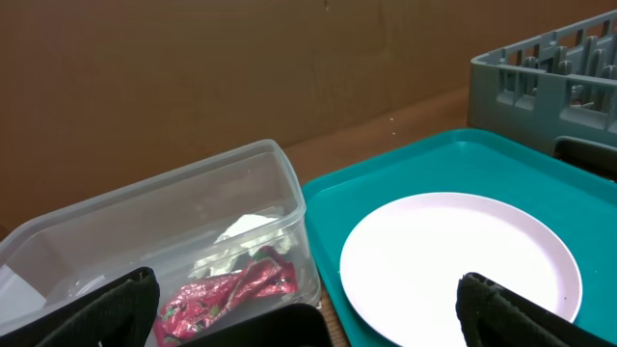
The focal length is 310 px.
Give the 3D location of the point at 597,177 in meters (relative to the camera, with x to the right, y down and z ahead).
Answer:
(0.298, 0.003, 0.321)

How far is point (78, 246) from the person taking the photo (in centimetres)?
38.5

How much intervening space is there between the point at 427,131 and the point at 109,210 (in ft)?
1.604

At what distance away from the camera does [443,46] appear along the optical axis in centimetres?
62.5

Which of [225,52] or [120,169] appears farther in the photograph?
[120,169]

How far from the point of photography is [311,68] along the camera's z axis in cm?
57.7

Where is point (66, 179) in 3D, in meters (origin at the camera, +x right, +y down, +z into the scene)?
(-0.438, 0.010, 0.557)

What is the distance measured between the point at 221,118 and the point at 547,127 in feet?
1.638

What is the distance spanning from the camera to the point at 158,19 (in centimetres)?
48.5

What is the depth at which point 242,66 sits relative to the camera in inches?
21.48

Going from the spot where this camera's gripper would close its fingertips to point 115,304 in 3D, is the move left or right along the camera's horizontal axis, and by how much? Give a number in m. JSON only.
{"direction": "left", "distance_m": 0.046}

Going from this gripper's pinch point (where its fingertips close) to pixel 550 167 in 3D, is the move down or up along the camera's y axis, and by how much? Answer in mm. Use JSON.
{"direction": "up", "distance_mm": 42}

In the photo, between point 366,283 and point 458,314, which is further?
point 366,283

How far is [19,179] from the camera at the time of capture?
540 millimetres

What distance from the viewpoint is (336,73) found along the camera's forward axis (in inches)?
23.30

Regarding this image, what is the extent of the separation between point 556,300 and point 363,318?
0.145 metres

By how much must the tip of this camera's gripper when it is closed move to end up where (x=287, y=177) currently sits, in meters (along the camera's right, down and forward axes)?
(-0.020, -0.030, 0.208)

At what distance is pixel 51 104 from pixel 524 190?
2.263 ft

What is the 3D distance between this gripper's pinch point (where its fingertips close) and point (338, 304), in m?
0.198

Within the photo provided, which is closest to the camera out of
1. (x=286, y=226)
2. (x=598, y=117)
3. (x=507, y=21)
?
(x=286, y=226)

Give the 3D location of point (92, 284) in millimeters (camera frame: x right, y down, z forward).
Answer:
(-277, 141, 395)

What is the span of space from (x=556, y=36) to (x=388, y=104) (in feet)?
0.949

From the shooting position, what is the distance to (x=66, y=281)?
387 mm

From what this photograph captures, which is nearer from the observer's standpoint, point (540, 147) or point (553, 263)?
point (553, 263)

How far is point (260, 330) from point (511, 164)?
0.360 m

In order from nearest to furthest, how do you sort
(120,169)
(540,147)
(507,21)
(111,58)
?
1. (540,147)
2. (111,58)
3. (120,169)
4. (507,21)

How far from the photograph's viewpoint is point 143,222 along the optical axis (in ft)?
1.293
